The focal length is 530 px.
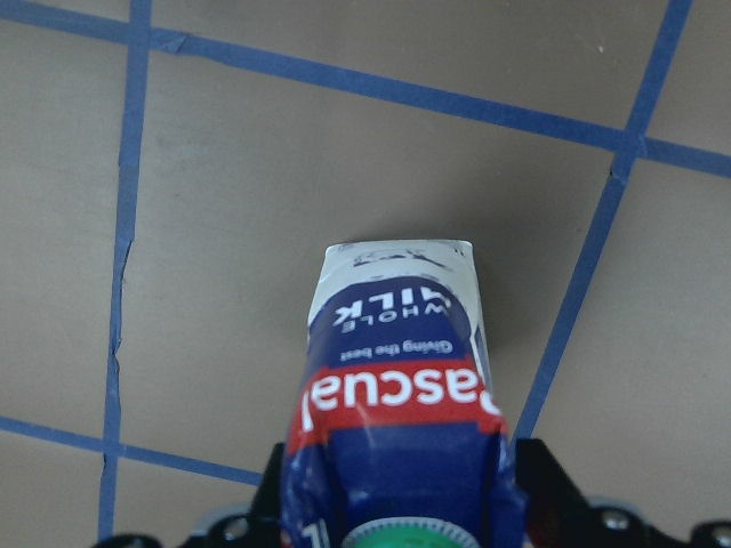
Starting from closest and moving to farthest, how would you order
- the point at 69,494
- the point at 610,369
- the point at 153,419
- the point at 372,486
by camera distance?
the point at 372,486 < the point at 610,369 < the point at 153,419 < the point at 69,494

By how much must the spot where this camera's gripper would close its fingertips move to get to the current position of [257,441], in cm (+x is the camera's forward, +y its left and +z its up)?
(15.5, 7.9, -4.2)

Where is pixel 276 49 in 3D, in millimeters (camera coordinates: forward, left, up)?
(245, 44, 102)

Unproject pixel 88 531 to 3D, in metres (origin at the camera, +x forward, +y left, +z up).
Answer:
(0.345, 0.187, -0.172)

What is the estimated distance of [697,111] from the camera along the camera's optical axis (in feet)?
0.795

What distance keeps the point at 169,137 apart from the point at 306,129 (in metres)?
0.069

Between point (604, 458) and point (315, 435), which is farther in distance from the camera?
point (604, 458)

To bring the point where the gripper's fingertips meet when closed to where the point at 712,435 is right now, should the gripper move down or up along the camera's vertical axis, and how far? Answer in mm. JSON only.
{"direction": "down", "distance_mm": 33}

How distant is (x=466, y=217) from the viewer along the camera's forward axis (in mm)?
264

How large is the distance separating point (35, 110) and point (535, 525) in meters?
0.283

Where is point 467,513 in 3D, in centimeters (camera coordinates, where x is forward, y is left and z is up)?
(10.6, -1.9, -4.9)

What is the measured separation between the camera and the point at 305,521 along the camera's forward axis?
0.106 m

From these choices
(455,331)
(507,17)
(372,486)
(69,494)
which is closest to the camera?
(372,486)

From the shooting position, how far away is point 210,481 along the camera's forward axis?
0.327 meters

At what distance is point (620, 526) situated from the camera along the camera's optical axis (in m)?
0.106

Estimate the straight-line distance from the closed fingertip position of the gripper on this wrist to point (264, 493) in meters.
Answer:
0.056

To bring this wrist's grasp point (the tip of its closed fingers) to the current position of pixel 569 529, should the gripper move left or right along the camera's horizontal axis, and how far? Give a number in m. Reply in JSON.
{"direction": "right", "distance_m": 0.029}

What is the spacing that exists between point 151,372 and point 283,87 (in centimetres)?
17.7

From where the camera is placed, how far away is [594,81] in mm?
241

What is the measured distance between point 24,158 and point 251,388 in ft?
0.556

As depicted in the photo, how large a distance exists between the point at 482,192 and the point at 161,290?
7.01 inches

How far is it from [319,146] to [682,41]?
17.1cm

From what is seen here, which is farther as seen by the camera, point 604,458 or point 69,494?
point 69,494

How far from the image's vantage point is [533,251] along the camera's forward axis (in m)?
0.268

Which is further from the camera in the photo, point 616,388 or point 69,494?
point 69,494

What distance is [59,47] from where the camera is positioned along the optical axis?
250 millimetres

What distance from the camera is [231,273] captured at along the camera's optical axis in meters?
0.281
